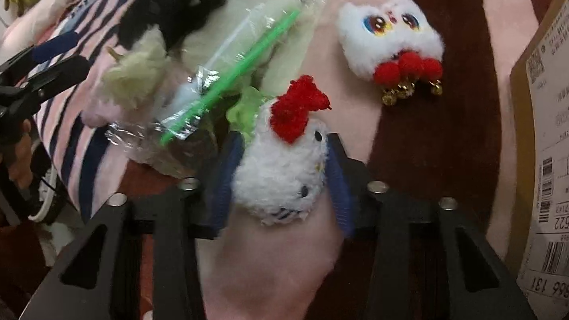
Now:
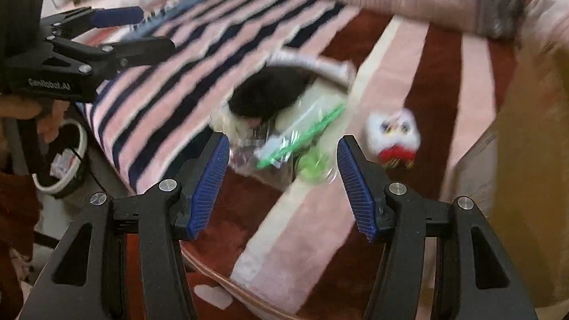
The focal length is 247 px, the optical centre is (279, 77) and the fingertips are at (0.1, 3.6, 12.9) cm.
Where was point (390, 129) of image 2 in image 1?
[384, 26]
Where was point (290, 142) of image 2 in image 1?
[203, 91]
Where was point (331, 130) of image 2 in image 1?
[285, 55]
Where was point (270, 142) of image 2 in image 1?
[179, 94]
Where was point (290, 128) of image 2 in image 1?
[209, 64]
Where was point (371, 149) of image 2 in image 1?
[358, 66]
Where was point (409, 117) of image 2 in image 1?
[410, 5]
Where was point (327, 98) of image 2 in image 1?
[265, 3]
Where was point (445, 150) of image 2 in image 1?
[488, 58]
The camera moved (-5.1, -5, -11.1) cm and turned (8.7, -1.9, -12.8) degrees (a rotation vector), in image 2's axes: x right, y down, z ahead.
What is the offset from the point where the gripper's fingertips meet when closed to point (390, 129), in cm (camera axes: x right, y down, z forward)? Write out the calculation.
In image 1: (384, 26)
Lens distortion: too large to triangulate
Depth by eye ≈ 23.3 cm
Right of the camera ≈ 11.6 cm
Down from the camera ≈ 5.4 cm
From the fingertips = (right, down, depth) − fingertips = (11.6, 5.4, 23.3) − (0.1, 3.6, 12.9) = (11.5, 1.8, 10.4) cm
Would closing now pinch that exact spot? no
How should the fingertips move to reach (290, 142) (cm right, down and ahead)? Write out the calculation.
In image 1: (203, 91)
Lens distortion: small
Corrected for the turn = (203, 91) rotated by (-8.7, 1.9, 12.8) degrees = (205, 112)
Shift in x = 205 − 290 = -85 px
Pixels from centre = 205 − 279 = -74 px
Depth = (focal length × move right − pixels from centre × move ahead) / shift = (247 × (-5.1) − (-74) × (-11.1)) / (-85) = (-1259.7 − 821.4) / (-85) = -2081.1 / (-85) = 24.5 cm
Right of the camera ≈ 1.1 cm
Down from the camera ≈ 6.6 cm
From the fingertips = (right, down, depth) − fingertips = (1.1, 6.6, 24.5) − (0.1, 3.6, 12.9) = (1.0, 3.0, 11.6) cm
Would closing now pinch that exact spot? no
